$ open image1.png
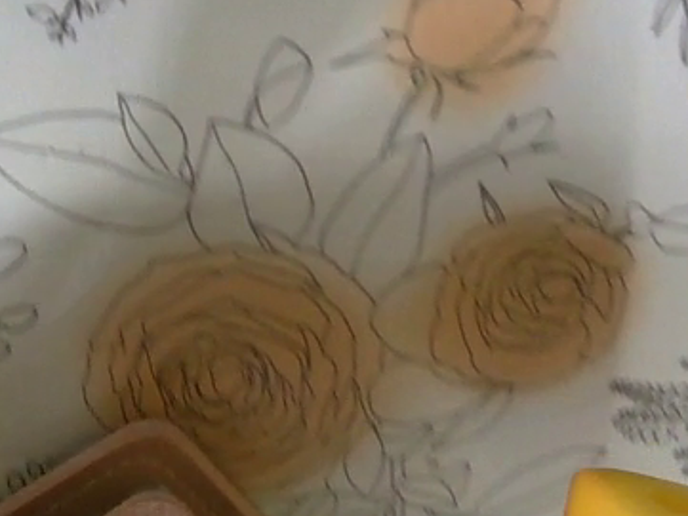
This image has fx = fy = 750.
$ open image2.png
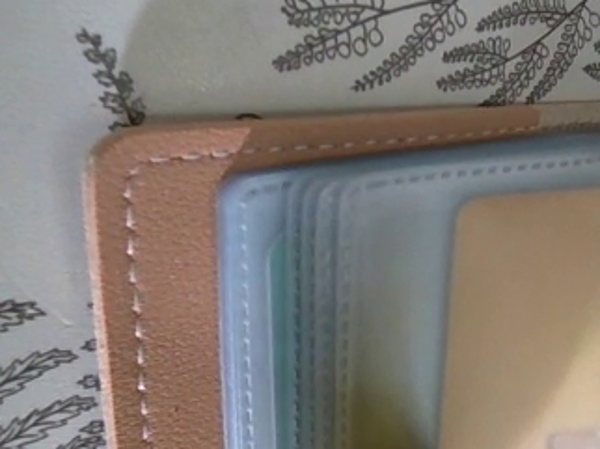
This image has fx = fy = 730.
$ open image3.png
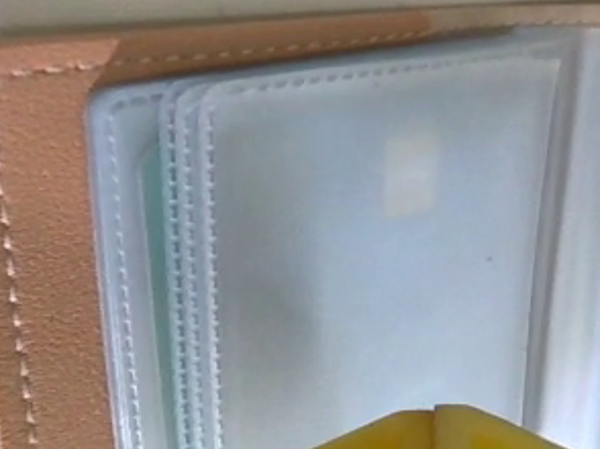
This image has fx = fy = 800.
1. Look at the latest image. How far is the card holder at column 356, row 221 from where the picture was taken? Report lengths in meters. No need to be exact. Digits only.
0.10
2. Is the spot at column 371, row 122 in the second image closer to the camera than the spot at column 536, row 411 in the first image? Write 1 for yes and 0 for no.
1
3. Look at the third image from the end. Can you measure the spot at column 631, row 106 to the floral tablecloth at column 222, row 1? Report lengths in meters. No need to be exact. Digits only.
0.05
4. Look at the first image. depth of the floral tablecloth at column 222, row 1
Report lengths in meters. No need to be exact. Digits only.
0.08
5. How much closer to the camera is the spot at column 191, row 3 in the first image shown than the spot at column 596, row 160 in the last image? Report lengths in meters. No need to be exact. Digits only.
0.04
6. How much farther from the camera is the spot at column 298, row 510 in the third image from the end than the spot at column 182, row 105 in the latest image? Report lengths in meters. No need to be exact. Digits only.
0.03
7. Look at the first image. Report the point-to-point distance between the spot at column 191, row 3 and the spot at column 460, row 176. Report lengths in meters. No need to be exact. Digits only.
0.04
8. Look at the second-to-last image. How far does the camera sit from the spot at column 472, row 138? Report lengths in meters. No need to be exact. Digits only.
0.09
